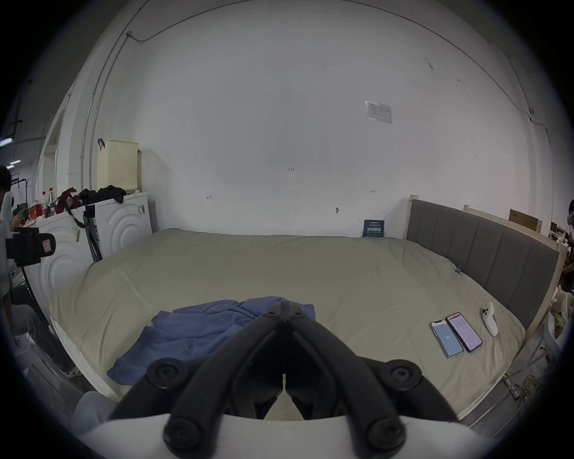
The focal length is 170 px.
closer to camera (the spot at (372, 134) vs the shirt at (202, 329)) ... the shirt at (202, 329)
the spot at (292, 171) z distance from camera ... 1.126 m
the spot at (284, 139) z distance from camera ... 1.070 m
farther from camera (the spot at (309, 255) vs the spot at (188, 170)) ... the spot at (188, 170)
